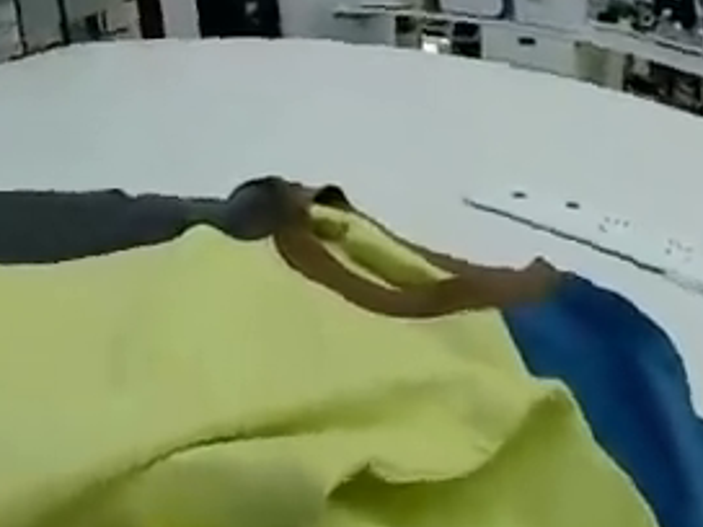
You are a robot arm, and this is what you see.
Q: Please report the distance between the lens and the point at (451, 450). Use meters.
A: 0.105 meters
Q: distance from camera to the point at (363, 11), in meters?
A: 2.249 meters
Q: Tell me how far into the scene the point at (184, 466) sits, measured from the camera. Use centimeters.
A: 9.4 centimeters
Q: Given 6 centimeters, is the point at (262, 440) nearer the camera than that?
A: No
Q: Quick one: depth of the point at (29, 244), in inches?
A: 9.8 inches
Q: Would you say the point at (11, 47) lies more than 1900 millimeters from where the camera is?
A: Yes
